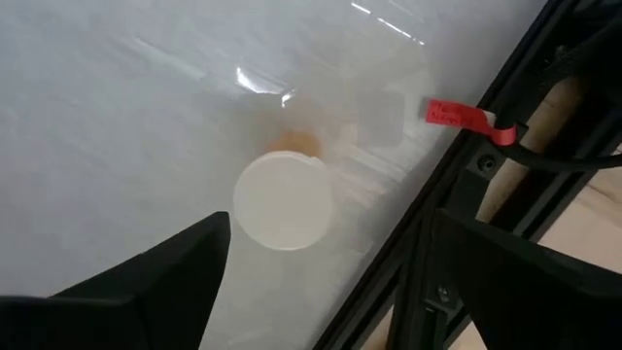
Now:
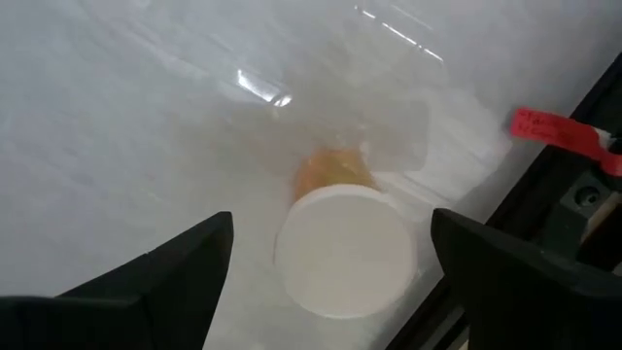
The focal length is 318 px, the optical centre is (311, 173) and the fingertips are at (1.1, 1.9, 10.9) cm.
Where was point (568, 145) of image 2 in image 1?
[470, 126]
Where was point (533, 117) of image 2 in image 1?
[441, 106]
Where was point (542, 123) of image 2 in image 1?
[449, 111]
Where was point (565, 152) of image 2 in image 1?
[470, 131]
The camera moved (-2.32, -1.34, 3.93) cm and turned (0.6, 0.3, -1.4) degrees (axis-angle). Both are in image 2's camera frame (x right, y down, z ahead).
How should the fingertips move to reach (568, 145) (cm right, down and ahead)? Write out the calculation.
Same point in image 1: (470, 126)
Lens distortion: small
Corrected for the turn = (470, 126) rotated by (-0.6, -0.3, 1.4) degrees = (469, 133)
Disparity in x = 469 - 568 = -99 px
Pixels from centre = 469 - 311 = 158 px
Depth = (focal length · move right - pixels from centre · move ahead) / disparity = (318 · (-2.32) - 158 · 3.93) / (-99) = (-737.76 - 620.94) / (-99) = -1358.7 / (-99) = 13.7 cm
Right of the camera = (x - centre x) · depth / focal length = (568 - 311) · 13.7 / 318 = 11.1 cm
Down from the camera = (y - centre y) · depth / focal length = (145 - 173) · 13.7 / 318 = -1.2 cm
From the fingertips = (right, down, depth) - fingertips = (11.1, -1.2, 13.7) - (1.1, 1.9, 10.9) = (10.0, -3.1, 2.8) cm
Between the fingers? no
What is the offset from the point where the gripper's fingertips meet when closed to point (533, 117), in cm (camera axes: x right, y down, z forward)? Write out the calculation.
Same point in image 1: (441, 106)
Lens distortion: small
Corrected for the turn = (441, 106) rotated by (-0.6, -0.3, 1.4) degrees = (440, 113)
Disparity in x = 440 - 533 = -93 px
Pixels from centre = 440 - 311 = 129 px
Depth = (focal length · move right - pixels from centre · move ahead) / disparity = (318 · (-2.32) - 129 · 3.93) / (-93) = (-737.76 - 506.97) / (-93) = -1244.73 / (-93) = 13.4 cm
Right of the camera = (x - centre x) · depth / focal length = (533 - 311) · 13.4 / 318 = 9.4 cm
Down from the camera = (y - centre y) · depth / focal length = (117 - 173) · 13.4 / 318 = -2.4 cm
From the fingertips = (right, down, depth) - fingertips = (9.4, -2.4, 13.4) - (1.1, 1.9, 10.9) = (8.3, -4.3, 2.5) cm
Between the fingers? no
